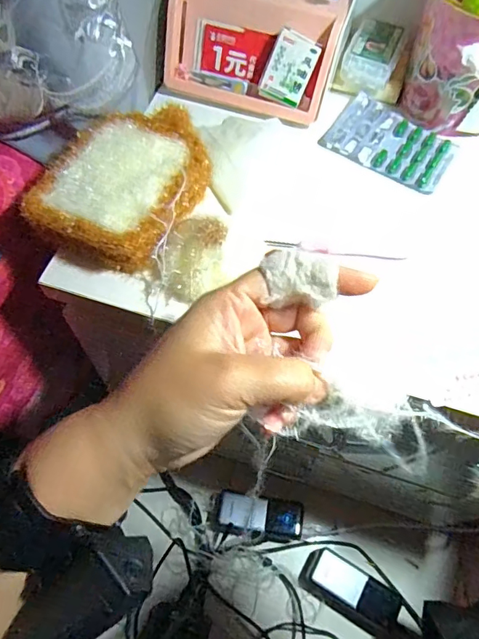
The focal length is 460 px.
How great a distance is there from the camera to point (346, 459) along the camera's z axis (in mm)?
754

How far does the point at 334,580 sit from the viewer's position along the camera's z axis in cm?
67.0

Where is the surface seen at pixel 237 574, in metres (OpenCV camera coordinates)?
(-0.002, 0.387, 0.702)

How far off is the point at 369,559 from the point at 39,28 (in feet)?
2.56

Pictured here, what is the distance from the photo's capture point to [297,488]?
746 mm

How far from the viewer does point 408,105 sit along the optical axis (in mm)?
483

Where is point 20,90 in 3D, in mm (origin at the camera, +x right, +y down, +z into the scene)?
(-176, -184, 372)

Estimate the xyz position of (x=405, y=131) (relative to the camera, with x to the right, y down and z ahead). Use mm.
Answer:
(171, -194, 477)

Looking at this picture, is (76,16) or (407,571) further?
(407,571)

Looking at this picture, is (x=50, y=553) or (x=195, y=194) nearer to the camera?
(x=50, y=553)

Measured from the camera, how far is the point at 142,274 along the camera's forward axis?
38.0 centimetres

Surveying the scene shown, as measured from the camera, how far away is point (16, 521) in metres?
0.22

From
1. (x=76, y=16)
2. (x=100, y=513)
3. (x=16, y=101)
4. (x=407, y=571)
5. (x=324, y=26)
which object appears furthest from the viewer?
(x=407, y=571)

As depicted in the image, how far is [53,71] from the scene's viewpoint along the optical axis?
1.198 ft

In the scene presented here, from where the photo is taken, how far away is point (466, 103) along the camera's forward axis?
0.44 metres

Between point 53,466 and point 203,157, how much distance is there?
27.3 centimetres

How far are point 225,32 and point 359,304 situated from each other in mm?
303

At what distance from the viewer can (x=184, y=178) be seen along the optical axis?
37.3 cm

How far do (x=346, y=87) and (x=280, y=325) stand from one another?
357 millimetres

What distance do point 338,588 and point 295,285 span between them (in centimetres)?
59.9

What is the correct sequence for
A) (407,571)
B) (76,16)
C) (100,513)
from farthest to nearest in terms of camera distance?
(407,571), (76,16), (100,513)

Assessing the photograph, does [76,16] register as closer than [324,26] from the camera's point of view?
Yes

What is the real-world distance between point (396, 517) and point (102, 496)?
0.64 meters
